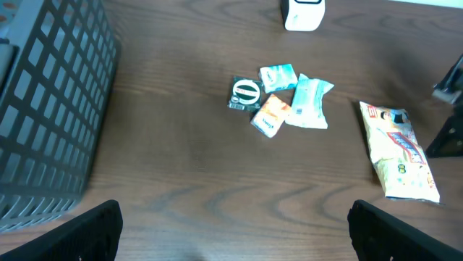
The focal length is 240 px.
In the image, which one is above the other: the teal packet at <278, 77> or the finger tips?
the teal packet at <278, 77>
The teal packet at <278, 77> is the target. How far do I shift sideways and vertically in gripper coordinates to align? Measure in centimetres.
9.5 right; 4.4 down
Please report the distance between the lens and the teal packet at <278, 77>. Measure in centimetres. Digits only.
49.5
